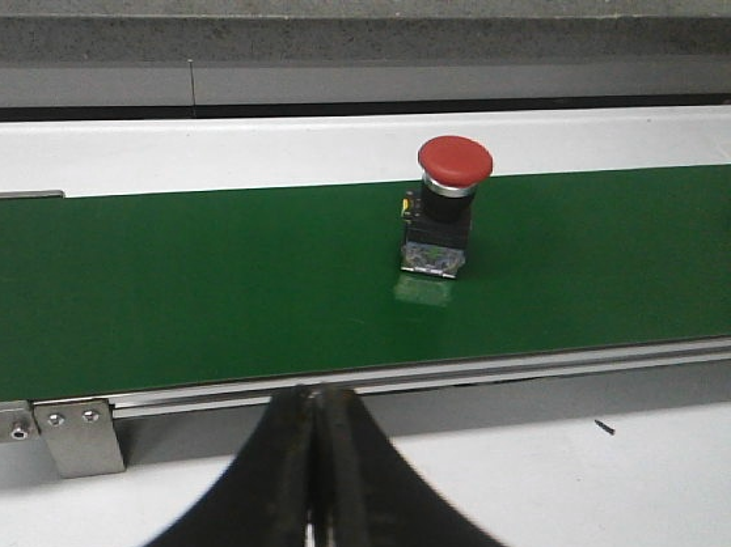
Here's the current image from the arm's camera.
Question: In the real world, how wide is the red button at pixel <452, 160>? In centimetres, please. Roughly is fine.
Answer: About 4 centimeters.

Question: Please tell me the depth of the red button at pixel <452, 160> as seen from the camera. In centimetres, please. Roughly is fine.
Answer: About 33 centimeters.

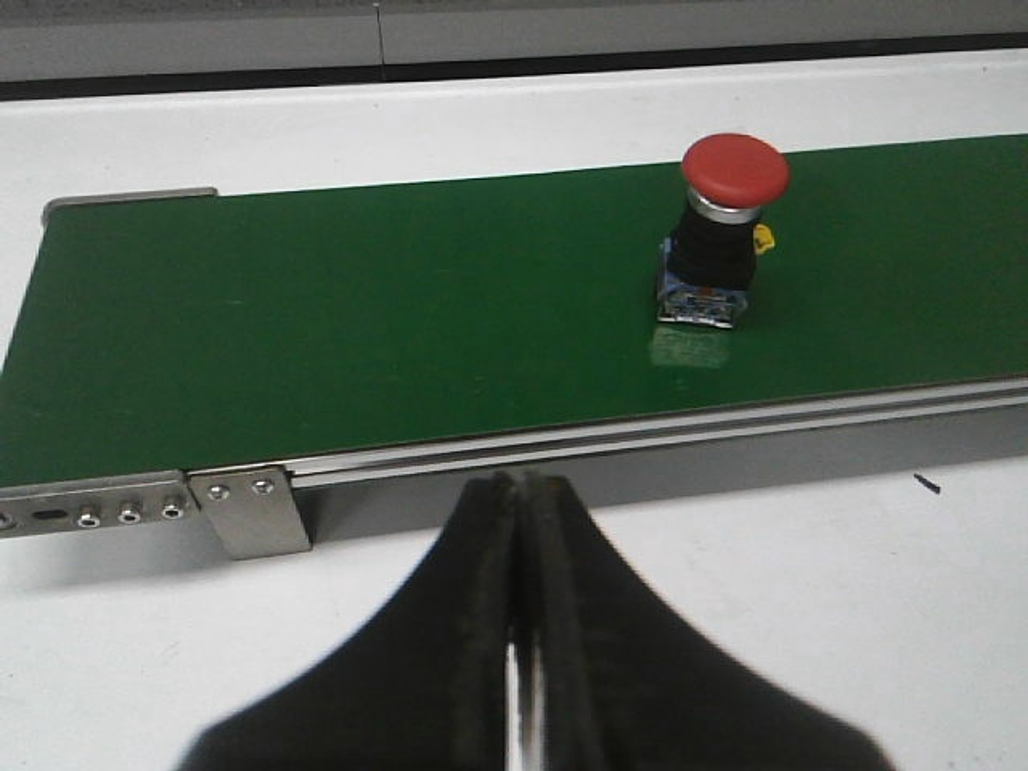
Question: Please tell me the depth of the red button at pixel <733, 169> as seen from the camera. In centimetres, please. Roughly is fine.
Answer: About 29 centimeters.

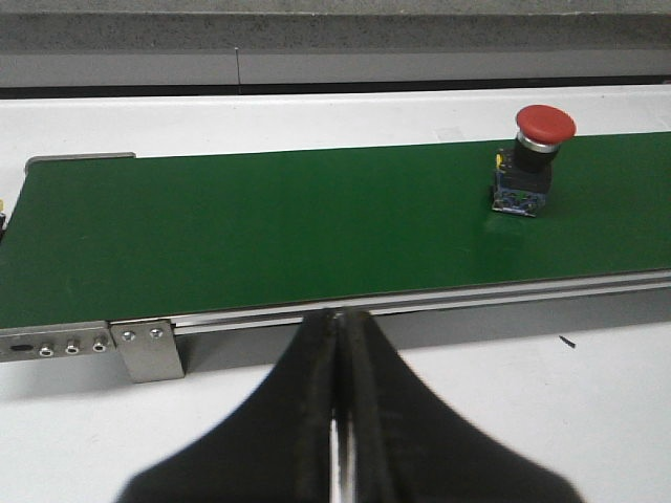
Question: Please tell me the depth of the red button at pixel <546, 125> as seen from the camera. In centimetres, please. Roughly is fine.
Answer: About 35 centimeters.

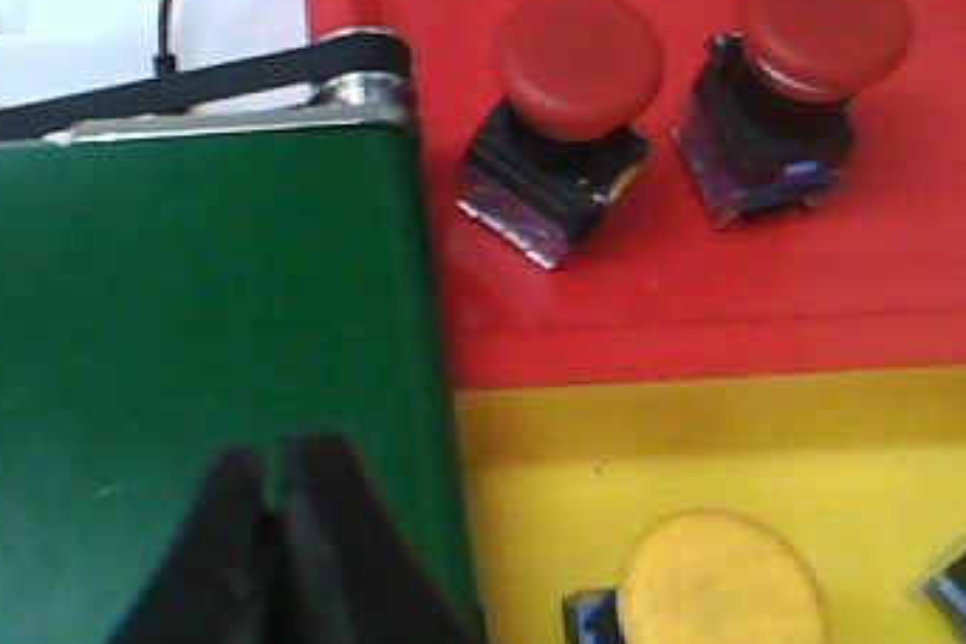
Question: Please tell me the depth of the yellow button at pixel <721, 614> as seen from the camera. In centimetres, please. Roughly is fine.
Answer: About 25 centimeters.

